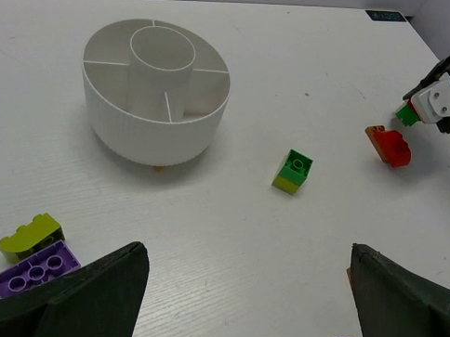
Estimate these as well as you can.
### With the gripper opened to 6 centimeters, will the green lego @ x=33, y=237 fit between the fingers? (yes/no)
Yes

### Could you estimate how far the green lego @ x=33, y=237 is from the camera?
31.6 centimeters

